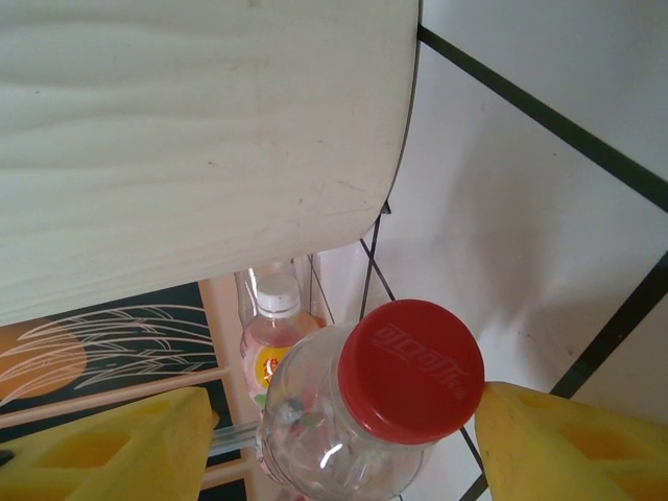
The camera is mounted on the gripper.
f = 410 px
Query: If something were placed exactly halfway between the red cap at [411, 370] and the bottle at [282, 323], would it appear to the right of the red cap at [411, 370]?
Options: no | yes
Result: no
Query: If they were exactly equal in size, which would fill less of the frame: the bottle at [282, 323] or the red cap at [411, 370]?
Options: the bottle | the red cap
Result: the bottle
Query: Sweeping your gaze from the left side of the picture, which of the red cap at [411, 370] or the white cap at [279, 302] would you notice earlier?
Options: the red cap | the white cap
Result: the white cap
